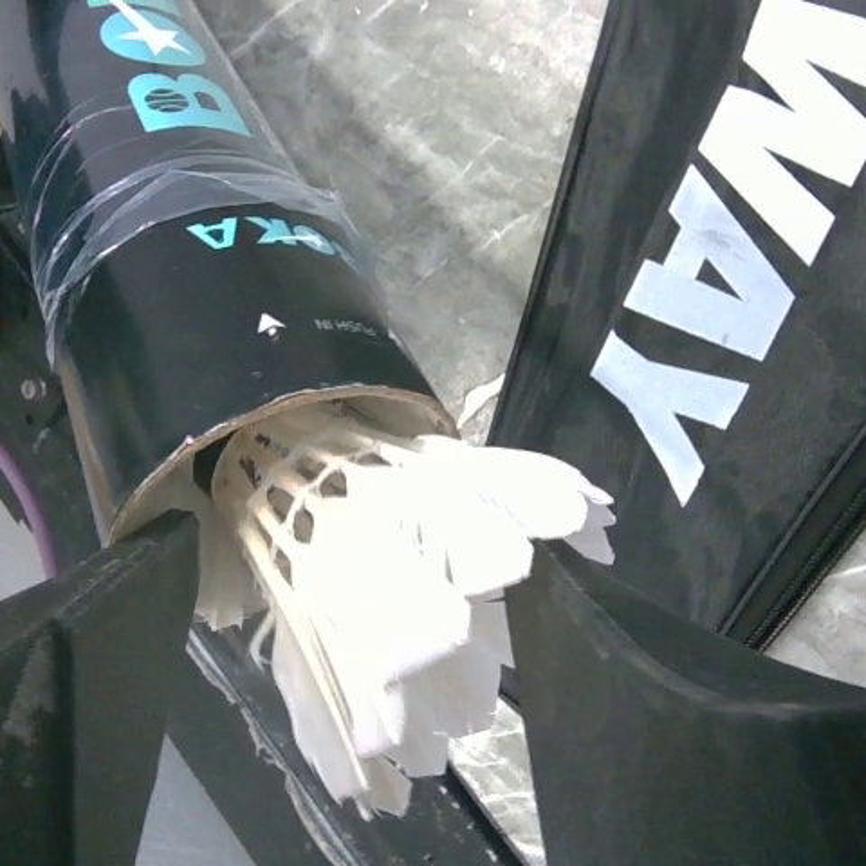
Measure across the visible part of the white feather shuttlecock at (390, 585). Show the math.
True size ≈ 6.1 cm
Edge pixels: (218, 458), (500, 666)
Apparent size = √((500 − 218)² + (666 − 458)²) = 350 px
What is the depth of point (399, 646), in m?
0.114
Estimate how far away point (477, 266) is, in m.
0.300
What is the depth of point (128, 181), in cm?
14.9
